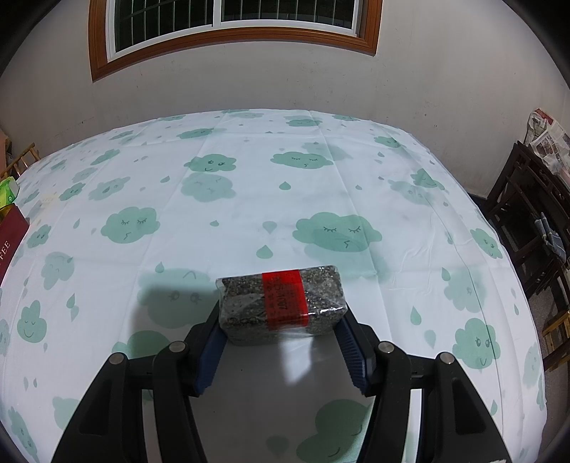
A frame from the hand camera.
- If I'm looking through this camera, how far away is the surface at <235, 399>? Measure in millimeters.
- About 94 mm.
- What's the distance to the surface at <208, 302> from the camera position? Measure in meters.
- About 0.129 m from the camera.
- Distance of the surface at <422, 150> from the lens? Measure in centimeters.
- Looks like 33.7 cm.
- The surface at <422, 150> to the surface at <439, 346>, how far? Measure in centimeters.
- The distance is about 38.5 cm.
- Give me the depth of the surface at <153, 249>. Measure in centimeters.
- About 15.3 cm.
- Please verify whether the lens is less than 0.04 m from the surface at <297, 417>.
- No.
